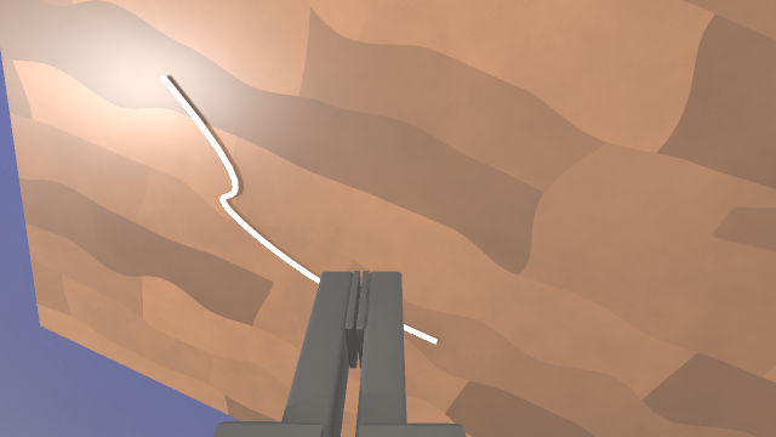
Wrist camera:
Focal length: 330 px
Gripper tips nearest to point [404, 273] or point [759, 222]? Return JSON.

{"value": "point [404, 273]"}

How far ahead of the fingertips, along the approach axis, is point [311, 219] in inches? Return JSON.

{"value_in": 5.9}

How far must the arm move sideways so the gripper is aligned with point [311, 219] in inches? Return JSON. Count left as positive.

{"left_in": 2.3}

